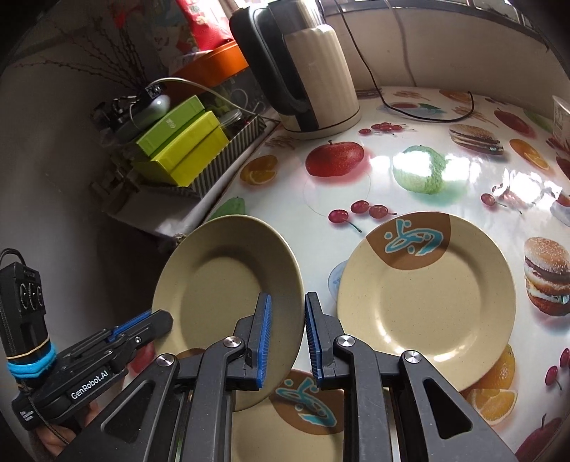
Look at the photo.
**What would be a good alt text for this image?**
A gripper lifts a beige plate over a table decorated with printed fruit and burgers.

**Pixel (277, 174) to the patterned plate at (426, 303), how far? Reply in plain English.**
9.9 inches

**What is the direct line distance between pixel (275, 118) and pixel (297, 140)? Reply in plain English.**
It's about 6.9 inches.

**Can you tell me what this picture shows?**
A black robotic gripper holds a beige plate above a table with a food-patterned covering, where more beige plates and a kettle stand.

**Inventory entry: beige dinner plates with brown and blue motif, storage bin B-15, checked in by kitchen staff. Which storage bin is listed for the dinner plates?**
The plates are listed under storage bin B-15.

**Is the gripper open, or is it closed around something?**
Closed on a plate's rim

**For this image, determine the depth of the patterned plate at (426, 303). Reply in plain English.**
It's roughly 5.2 inches from the lens.

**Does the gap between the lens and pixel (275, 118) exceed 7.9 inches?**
yes

